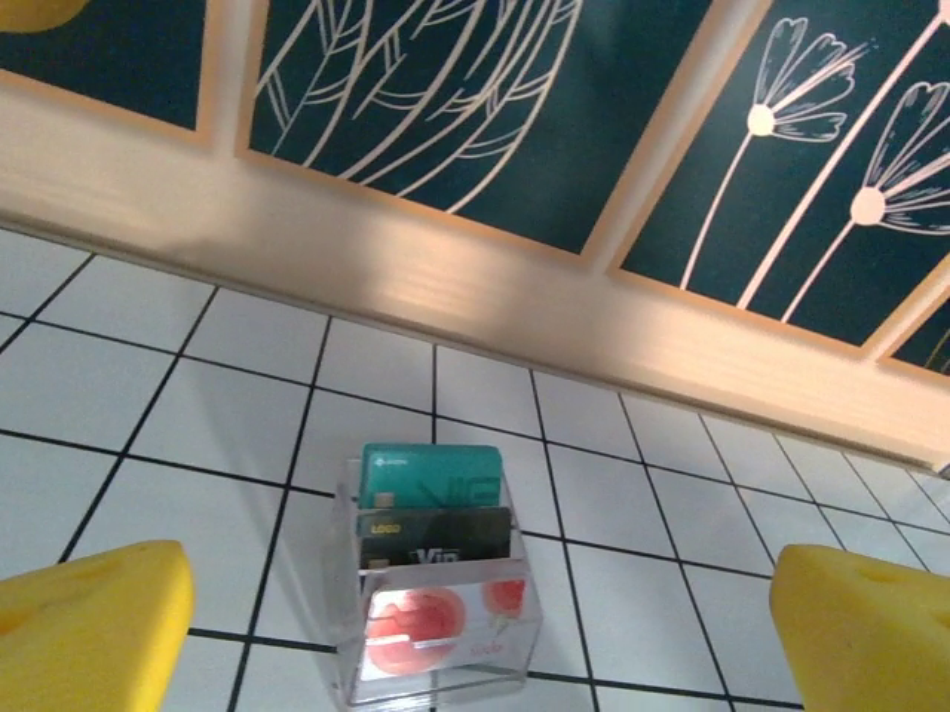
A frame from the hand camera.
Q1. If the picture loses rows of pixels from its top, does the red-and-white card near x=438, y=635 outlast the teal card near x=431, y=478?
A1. Yes.

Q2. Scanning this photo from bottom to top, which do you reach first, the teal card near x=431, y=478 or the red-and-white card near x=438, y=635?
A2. The red-and-white card.

